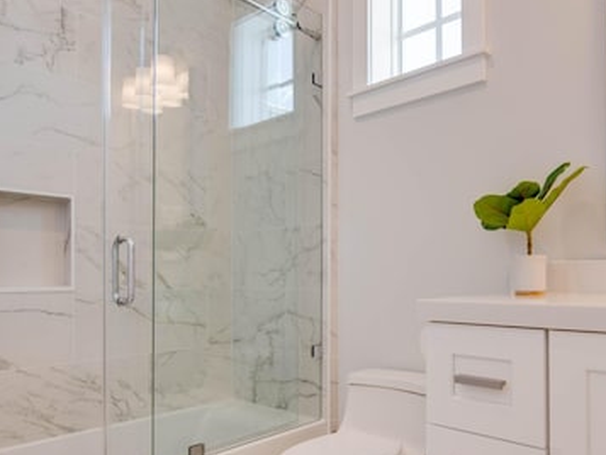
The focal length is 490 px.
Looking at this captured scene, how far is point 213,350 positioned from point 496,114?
5.03 ft

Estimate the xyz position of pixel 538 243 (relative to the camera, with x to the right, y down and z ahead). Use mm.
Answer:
(748, 49, 1441)

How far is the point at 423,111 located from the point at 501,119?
13.1 inches

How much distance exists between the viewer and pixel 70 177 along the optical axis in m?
2.26

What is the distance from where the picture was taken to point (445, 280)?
1689 millimetres

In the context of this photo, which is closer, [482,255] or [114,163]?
[482,255]

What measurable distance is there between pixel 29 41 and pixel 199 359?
1420mm

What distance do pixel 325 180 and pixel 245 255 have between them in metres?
0.50

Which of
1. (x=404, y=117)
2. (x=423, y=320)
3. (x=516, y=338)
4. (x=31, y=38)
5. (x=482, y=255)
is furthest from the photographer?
(x=31, y=38)

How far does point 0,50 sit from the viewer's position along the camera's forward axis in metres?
2.15

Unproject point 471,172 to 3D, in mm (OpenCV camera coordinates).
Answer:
(589, -192, 1645)

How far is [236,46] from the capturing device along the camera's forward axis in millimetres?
2332

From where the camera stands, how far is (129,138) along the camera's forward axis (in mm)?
2372

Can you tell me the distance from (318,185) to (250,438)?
110cm

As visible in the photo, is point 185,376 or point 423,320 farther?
point 185,376

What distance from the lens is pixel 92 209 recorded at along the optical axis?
2.30 meters

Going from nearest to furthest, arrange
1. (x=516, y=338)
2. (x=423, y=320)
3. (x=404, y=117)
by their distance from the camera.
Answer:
1. (x=516, y=338)
2. (x=423, y=320)
3. (x=404, y=117)

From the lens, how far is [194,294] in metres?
2.19

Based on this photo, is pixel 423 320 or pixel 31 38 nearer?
pixel 423 320

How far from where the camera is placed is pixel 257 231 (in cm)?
229

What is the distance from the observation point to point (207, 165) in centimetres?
232

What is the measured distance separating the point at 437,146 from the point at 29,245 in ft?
5.44

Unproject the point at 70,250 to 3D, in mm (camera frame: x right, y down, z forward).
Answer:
(-936, 107, 2245)
